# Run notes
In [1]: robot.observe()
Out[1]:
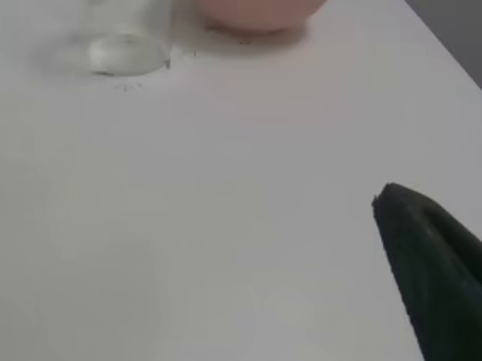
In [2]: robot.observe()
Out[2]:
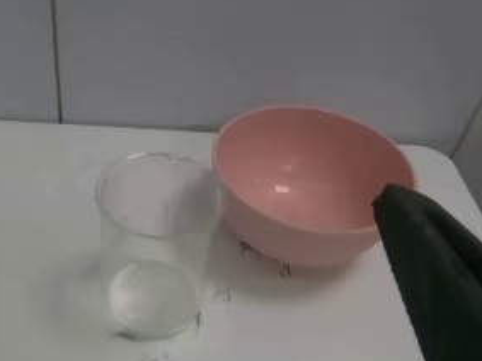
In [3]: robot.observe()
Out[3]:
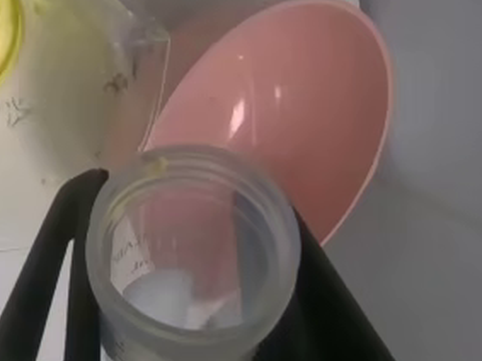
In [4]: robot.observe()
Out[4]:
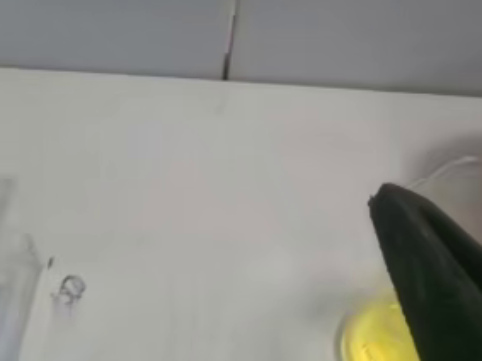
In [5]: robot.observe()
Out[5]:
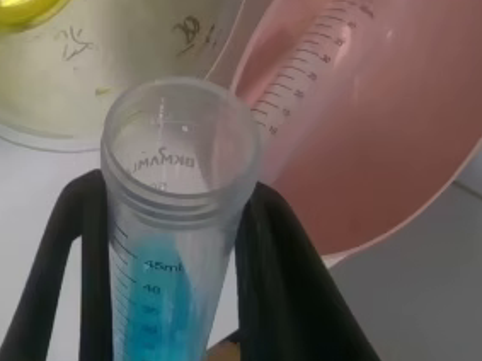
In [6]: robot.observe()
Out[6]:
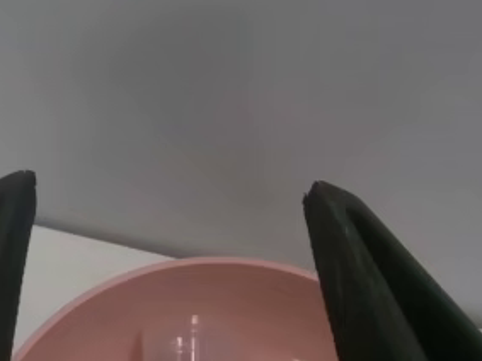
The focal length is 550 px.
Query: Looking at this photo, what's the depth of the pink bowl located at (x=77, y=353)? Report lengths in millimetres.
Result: 172 mm
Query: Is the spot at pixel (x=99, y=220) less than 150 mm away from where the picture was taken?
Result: No
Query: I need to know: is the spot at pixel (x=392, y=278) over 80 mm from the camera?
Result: Yes
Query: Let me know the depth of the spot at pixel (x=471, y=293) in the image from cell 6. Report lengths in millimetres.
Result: 264 mm
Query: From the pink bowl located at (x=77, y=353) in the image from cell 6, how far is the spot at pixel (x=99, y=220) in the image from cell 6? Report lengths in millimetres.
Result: 108 mm
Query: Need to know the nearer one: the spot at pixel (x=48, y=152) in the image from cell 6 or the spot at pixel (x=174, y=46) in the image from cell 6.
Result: The spot at pixel (x=174, y=46) in the image from cell 6
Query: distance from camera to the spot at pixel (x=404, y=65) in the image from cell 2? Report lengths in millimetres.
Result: 545 mm
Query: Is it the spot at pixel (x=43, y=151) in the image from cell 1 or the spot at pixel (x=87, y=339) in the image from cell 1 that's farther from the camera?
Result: The spot at pixel (x=43, y=151) in the image from cell 1
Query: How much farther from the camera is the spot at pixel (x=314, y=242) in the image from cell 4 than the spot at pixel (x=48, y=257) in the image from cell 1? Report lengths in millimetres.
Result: 61 mm
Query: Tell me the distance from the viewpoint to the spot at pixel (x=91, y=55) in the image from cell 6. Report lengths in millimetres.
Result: 202 mm
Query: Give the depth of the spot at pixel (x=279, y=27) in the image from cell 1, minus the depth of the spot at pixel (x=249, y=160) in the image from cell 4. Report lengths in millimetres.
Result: 125 mm
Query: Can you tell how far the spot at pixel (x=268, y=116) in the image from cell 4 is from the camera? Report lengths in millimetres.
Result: 406 mm
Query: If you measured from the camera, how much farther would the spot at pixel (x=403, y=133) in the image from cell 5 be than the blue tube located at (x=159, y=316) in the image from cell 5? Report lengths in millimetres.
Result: 165 mm
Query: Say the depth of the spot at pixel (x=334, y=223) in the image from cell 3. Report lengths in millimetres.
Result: 315 mm
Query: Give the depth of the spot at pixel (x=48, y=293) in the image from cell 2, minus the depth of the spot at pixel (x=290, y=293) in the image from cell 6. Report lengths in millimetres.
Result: 192 mm
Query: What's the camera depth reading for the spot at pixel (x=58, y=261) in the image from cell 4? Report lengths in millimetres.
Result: 300 mm
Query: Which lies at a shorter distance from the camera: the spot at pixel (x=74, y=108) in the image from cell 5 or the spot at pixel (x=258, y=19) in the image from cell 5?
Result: The spot at pixel (x=258, y=19) in the image from cell 5
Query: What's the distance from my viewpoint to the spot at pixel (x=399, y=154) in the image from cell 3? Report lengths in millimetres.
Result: 443 mm
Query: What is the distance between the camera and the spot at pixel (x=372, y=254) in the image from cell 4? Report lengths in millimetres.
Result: 335 mm
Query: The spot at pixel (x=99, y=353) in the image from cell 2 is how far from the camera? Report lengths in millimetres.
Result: 355 mm
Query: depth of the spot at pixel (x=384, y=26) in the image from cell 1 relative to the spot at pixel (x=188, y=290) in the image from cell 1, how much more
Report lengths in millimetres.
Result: 296 mm
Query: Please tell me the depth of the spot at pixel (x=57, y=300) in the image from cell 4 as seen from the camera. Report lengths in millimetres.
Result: 283 mm
